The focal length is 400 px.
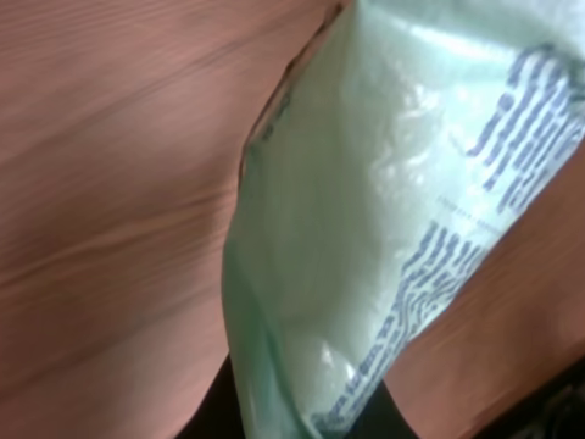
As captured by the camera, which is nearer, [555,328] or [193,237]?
[193,237]

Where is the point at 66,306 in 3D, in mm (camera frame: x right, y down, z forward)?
(-163, 63, 283)

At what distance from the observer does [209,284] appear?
0.316 meters

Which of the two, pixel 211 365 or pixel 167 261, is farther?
pixel 211 365

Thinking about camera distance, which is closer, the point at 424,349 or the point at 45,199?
the point at 45,199

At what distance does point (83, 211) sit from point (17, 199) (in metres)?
0.041

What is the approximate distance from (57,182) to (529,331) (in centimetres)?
48.9

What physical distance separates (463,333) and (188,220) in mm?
306

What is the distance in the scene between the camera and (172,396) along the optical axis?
0.319 meters

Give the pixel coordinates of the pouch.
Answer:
[412,209]

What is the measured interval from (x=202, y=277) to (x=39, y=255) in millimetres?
115

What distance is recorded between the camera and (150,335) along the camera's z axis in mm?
306

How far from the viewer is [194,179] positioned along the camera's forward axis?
0.990 ft

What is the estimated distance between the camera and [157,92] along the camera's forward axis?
0.285 m

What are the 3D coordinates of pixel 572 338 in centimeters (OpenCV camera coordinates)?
(33.6, 14.3, 47.1)

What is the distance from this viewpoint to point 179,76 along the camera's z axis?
28.8 cm

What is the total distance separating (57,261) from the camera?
27.8cm

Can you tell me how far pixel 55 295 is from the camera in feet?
0.919
